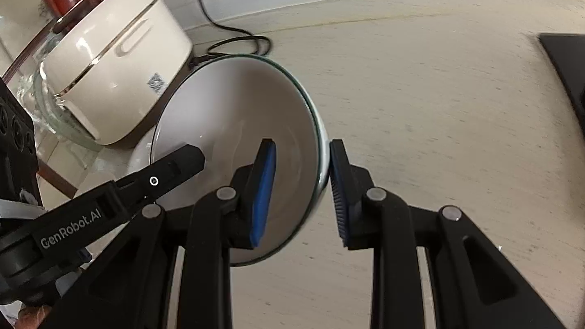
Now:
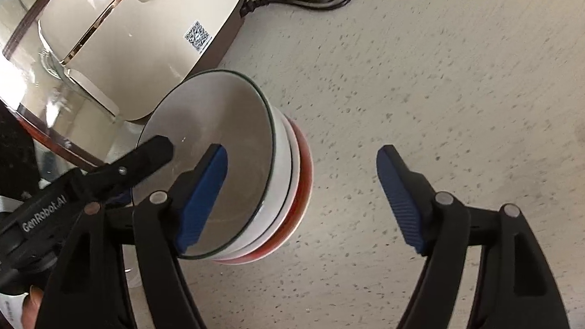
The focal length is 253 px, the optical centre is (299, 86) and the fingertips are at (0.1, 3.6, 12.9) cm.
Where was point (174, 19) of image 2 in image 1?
[140, 70]
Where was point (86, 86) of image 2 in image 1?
[76, 115]
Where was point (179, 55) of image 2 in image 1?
[142, 96]
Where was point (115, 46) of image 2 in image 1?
[99, 87]
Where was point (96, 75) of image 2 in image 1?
[84, 107]
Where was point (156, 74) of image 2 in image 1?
[126, 110]
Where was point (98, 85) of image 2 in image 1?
[85, 115]
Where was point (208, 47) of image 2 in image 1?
[164, 91]
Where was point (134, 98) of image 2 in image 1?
[110, 127]
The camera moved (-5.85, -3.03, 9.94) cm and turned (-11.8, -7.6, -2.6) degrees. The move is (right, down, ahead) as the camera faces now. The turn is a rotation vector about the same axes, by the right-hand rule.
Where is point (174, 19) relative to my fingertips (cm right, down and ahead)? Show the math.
Same point in image 1: (140, 70)
Lens distortion: too large to triangulate
Estimated depth ~ 22.9 cm
Right of the camera ~ -12.8 cm
Down from the camera ~ -6.8 cm
Offset = (right, down, depth) - fingertips = (-12.8, -6.8, 22.9) - (0.1, 3.6, 12.9) = (-12.9, -10.4, 10.0) cm
Would closing now pinch that exact spot? no
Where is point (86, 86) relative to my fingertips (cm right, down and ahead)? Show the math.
Same point in image 1: (76, 115)
Lens distortion: too large to triangulate
Estimated depth ~ 19.1 cm
Right of the camera ~ -22.0 cm
Down from the camera ~ 0.1 cm
Offset = (right, down, depth) - fingertips = (-22.0, 0.1, 19.1) - (0.1, 3.6, 12.9) = (-22.1, -3.5, 6.2) cm
Would closing now pinch that exact spot? no
